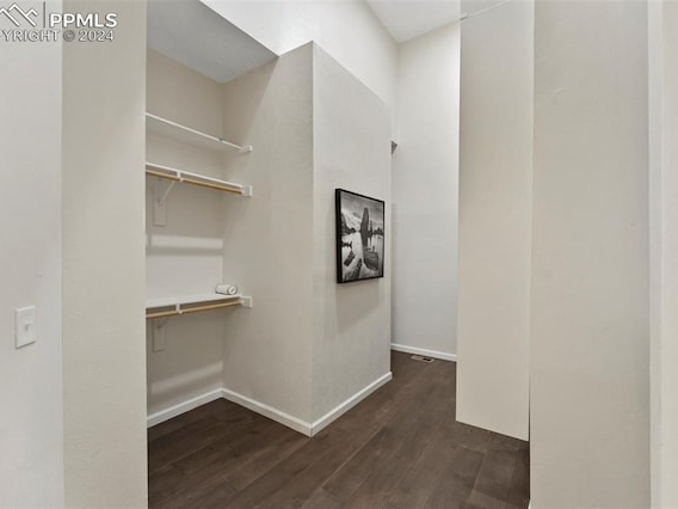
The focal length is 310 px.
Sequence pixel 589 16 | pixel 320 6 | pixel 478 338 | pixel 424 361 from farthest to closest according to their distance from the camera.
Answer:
pixel 424 361 > pixel 320 6 > pixel 478 338 > pixel 589 16

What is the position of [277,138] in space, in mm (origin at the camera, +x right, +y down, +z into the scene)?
(-461, -884, 2405)

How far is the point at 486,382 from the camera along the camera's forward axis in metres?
1.66

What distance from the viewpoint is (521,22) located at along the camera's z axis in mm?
1553

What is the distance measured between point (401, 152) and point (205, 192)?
8.34 ft

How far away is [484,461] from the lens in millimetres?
1886

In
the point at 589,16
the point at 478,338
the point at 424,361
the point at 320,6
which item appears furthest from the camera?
the point at 424,361

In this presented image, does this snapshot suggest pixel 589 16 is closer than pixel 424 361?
Yes

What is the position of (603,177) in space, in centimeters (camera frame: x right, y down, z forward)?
(90, -26, 103)

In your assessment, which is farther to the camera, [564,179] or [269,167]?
[269,167]

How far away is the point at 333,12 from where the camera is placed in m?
3.09

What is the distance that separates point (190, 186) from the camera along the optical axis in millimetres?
2557

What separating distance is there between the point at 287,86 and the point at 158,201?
1273 millimetres

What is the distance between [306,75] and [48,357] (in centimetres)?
213

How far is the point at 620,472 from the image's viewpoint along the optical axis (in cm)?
101

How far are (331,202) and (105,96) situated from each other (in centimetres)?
143

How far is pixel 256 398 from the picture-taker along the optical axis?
2555mm

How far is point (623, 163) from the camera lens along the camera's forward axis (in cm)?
100

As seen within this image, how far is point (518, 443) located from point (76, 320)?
8.38 ft

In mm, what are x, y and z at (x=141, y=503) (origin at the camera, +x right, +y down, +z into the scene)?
(-852, 1079, 1393)

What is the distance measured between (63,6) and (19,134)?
58 centimetres

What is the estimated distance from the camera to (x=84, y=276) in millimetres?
1191
